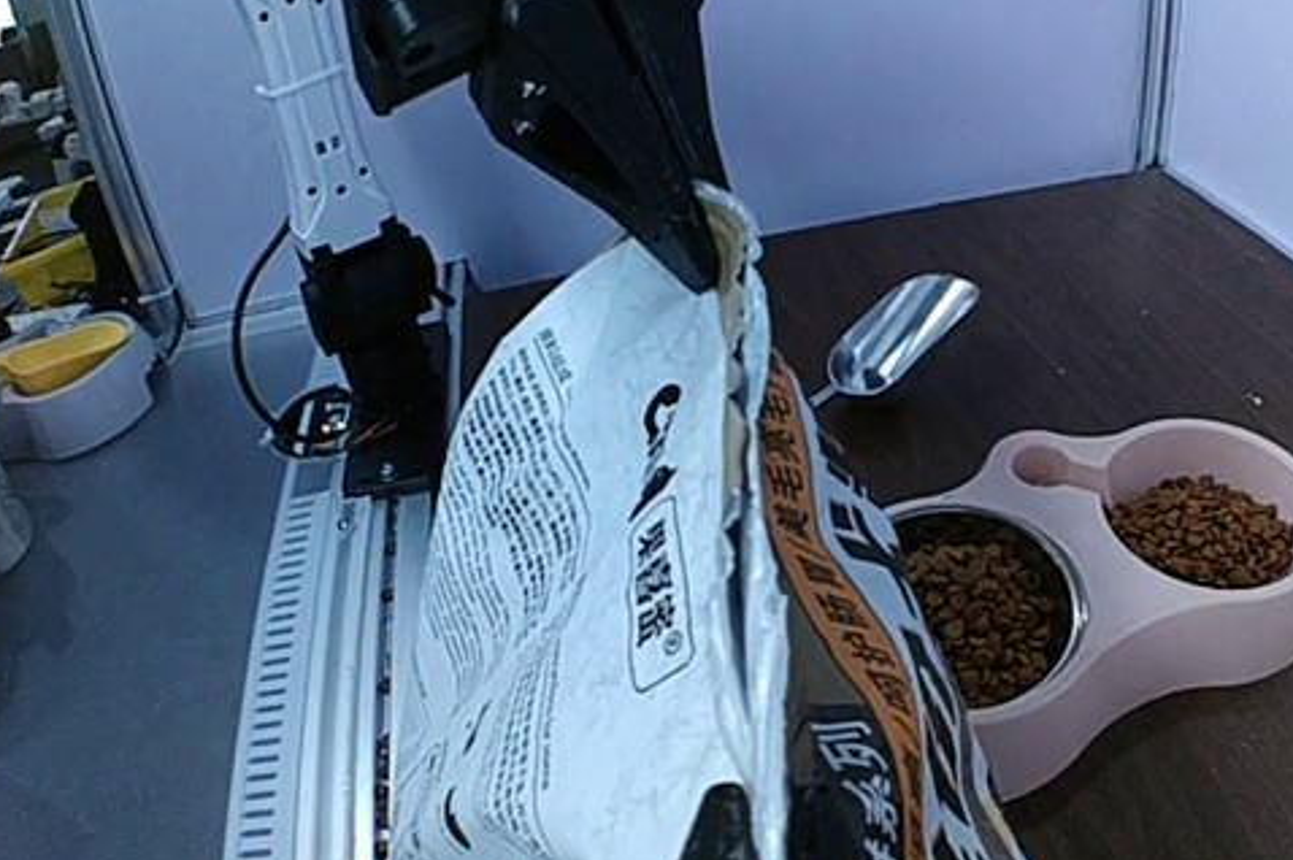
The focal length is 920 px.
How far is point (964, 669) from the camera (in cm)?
37.9
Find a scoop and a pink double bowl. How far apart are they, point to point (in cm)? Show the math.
Scoop: pixel (921, 309), depth ≈ 59.0 cm
Pink double bowl: pixel (1156, 634), depth ≈ 37.1 cm
Offset across the image ≈ 16.7 cm
Depth offset = 59.0 - 37.1 = 21.9 cm
Distance = √(offset across the image² + depth offset²) = √(16.7² + 21.9²) = 27.5 cm
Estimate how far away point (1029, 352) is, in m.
0.637
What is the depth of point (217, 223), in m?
0.723
